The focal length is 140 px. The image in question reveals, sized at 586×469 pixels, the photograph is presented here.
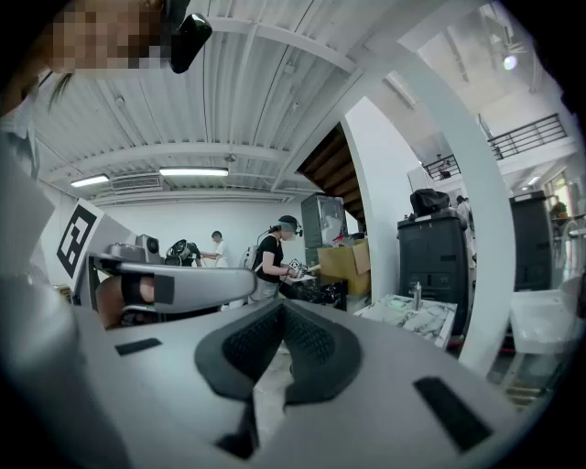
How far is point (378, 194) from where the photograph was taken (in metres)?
1.209

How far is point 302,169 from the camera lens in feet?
8.513

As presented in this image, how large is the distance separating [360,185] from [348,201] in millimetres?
1647

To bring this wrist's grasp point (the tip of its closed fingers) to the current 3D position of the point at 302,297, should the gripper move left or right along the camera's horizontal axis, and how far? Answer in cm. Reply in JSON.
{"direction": "right", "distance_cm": 11.8}

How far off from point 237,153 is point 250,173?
2.922 feet

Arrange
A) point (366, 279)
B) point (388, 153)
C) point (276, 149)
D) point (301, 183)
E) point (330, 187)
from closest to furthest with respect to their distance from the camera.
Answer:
point (366, 279) < point (388, 153) < point (276, 149) < point (330, 187) < point (301, 183)

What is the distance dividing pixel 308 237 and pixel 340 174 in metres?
1.320

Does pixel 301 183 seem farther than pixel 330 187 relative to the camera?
Yes

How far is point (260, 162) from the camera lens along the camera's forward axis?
8.030ft

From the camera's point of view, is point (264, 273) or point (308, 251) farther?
point (308, 251)

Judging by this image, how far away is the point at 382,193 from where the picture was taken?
1.243m

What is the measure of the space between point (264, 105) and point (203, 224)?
8.696 feet

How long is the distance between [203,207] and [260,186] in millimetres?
1482

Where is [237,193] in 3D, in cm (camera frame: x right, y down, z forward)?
(-114.0, -89.4, 293.8)

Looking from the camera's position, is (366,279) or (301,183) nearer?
(366,279)

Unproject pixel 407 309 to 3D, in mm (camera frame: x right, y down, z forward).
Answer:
(680, 431, 575)

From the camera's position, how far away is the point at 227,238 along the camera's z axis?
3059mm

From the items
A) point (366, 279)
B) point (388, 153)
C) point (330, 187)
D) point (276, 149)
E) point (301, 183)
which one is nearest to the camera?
point (366, 279)

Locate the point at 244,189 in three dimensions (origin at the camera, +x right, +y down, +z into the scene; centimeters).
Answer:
(-109.5, -109.7, 323.8)

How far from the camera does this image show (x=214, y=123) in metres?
1.415

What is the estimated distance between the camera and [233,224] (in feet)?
10.344

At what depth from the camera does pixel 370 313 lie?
2.080 ft

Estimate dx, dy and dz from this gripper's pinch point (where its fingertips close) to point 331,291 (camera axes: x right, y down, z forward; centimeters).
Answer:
(37.7, 44.3, 97.9)

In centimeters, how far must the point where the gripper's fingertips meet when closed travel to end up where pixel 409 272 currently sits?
127.8

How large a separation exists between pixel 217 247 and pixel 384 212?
117.18 inches

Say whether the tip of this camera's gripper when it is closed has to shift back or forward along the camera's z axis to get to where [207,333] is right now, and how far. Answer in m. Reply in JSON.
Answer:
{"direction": "back", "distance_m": 0.050}

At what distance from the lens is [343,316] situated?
0.272ft
